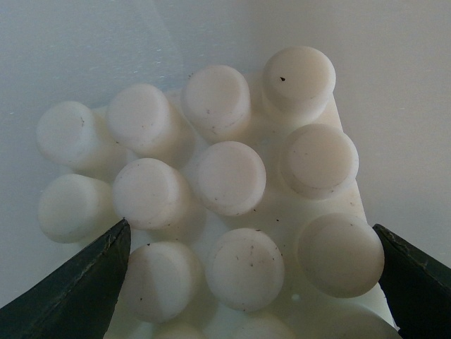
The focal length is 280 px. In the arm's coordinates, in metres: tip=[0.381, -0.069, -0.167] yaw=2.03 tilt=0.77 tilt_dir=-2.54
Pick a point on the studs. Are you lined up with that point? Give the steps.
Studs: at (229, 177)
Going straight down, the gripper lands at: (247, 236)
Error right in the picture ≈ -0.005 m
Error up in the picture ≈ 0.018 m
Picture right, in the arm's axes = (cos(yaw), sin(yaw)) = (cos(2.03), sin(2.03)) = (-0.443, 0.896)
Picture up, in the arm's axes = (-sin(yaw), cos(yaw)) = (-0.896, -0.443)
Move = error right * picture right + error up * picture up = -0.005 * (-0.443, 0.896) + 0.018 * (-0.896, -0.443) = (-0.014, -0.012) m
Goal = tip + move = (0.381, -0.069) + (-0.014, -0.012) = (0.367, -0.081) m
Length of the move = sqrt((-0.014)^2 + (-0.012)^2) = 0.018 m
Lined up (within 0.02 m)? 0.018 < 0.02, so yes
